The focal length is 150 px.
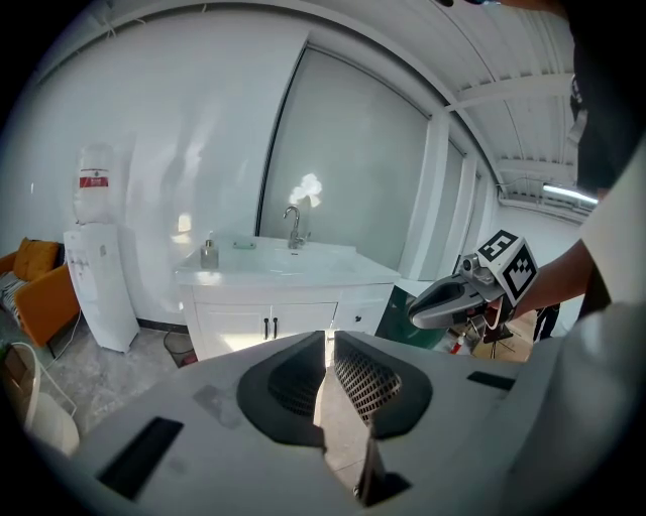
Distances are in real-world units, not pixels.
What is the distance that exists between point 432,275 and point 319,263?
2067 mm

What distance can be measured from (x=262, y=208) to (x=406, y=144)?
5.067 feet

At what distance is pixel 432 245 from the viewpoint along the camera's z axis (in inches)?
72.19

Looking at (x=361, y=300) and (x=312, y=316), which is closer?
(x=312, y=316)

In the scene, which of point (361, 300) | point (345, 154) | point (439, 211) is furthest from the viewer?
point (439, 211)

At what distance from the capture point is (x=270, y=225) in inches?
41.54

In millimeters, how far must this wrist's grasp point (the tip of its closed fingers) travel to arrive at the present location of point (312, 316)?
594

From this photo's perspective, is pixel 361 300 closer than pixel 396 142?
Yes

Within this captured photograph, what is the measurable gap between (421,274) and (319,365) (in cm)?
224.2

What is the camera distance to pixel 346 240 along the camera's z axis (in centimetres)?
132.6

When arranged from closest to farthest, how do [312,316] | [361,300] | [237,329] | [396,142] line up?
1. [237,329]
2. [312,316]
3. [361,300]
4. [396,142]

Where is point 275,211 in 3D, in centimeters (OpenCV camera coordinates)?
(-35.6, -33.3, 103.9)

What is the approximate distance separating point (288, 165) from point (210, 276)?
0.914 meters

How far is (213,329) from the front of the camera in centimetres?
49.6

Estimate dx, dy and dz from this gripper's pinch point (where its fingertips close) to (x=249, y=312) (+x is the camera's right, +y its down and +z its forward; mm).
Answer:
(-298, 163, 426)

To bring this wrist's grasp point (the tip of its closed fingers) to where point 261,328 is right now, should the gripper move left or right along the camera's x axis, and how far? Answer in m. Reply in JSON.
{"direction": "left", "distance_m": 0.271}

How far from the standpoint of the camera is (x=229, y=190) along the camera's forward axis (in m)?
0.766

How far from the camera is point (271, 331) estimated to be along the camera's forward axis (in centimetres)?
59.1

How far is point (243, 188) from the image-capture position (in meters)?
0.794

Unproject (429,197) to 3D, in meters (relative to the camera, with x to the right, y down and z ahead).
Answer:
(1.149, -0.665, 1.417)

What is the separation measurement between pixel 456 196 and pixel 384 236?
1635 millimetres

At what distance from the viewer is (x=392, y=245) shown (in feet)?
5.135

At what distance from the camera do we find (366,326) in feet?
2.702

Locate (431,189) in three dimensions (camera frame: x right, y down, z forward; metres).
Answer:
(1.170, -0.742, 1.391)

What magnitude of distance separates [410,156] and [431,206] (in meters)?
0.582

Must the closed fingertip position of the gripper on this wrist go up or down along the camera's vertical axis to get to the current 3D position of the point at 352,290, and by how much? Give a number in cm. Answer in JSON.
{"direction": "down", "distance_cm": 10.2}

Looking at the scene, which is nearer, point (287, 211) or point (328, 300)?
point (328, 300)
